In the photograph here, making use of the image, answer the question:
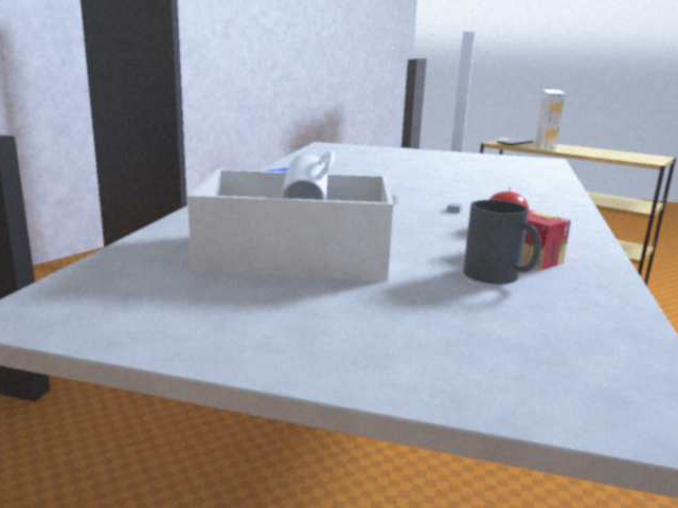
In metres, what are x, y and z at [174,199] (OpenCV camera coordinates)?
(-0.777, -0.258, 2.775)

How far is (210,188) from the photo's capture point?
3.193 feet

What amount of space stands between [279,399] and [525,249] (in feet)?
1.824

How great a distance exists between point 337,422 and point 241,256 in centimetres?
37.5

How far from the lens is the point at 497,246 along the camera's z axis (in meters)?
0.885

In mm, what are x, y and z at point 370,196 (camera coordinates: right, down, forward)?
(55, -102, 1053)

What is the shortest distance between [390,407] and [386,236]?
0.341 metres

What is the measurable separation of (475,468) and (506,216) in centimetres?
114.8

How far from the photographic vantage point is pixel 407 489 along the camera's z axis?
65.91 inches

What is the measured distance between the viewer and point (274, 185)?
1.050m

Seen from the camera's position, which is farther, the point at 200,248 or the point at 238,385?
the point at 200,248

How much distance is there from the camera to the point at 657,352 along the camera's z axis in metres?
0.718

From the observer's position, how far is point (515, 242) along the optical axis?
888 millimetres

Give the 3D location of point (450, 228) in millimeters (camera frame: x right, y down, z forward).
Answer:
(220, -51, 1181)

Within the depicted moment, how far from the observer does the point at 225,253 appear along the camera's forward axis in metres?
0.889

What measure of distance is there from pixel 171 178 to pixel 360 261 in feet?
6.758

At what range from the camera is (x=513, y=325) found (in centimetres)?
77.2

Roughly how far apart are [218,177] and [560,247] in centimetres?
58.7

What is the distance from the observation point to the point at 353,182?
1.045 meters
